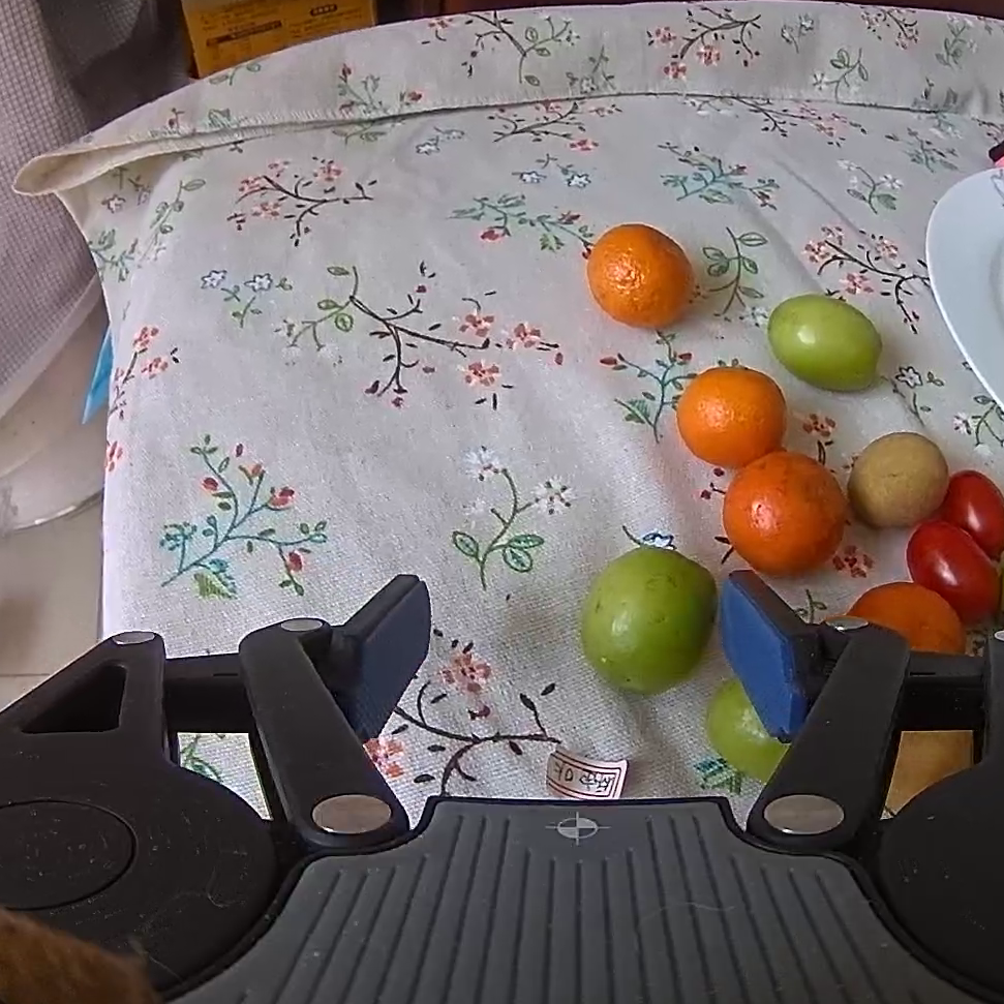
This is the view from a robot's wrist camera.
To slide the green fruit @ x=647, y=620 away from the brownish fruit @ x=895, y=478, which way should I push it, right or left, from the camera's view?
Left.

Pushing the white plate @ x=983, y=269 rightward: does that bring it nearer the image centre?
No.

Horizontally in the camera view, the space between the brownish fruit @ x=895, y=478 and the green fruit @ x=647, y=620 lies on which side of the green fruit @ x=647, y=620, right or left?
Right.

